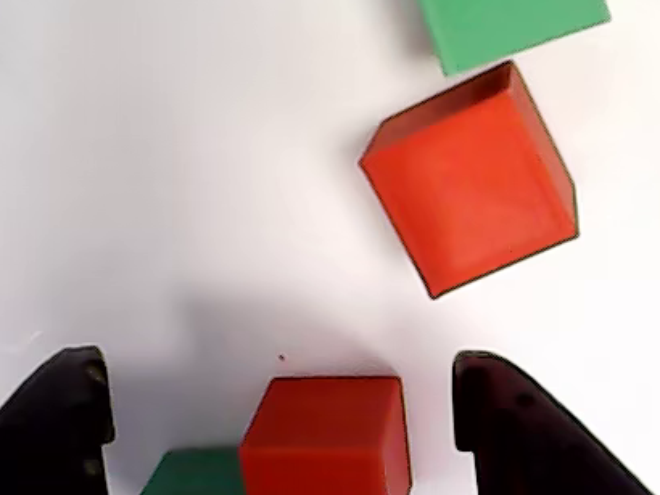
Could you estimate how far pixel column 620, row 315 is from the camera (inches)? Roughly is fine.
5 inches
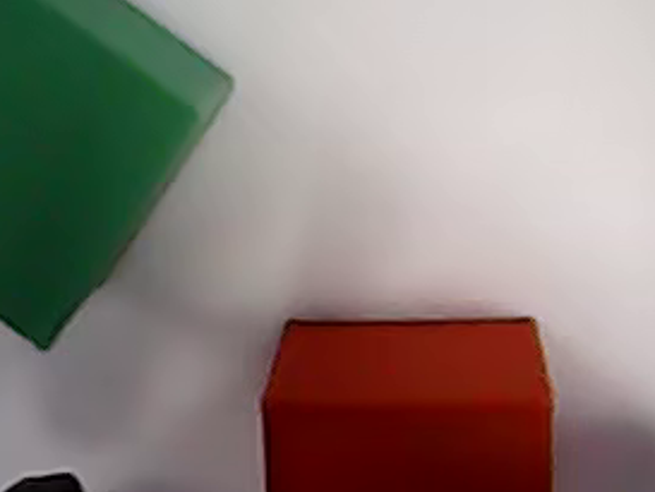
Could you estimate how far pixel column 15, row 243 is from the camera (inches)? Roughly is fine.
4 inches
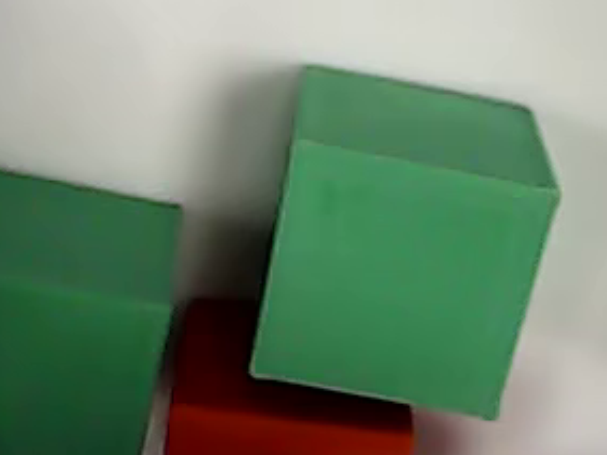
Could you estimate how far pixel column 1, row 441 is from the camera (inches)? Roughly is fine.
4 inches
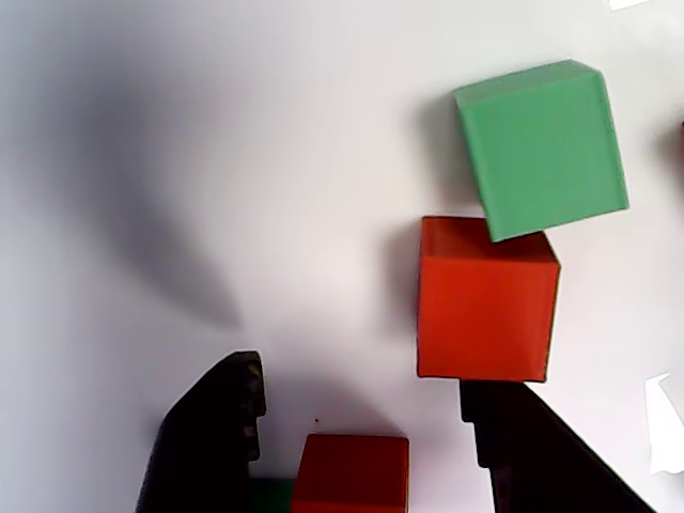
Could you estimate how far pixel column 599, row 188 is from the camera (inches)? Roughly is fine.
3 inches
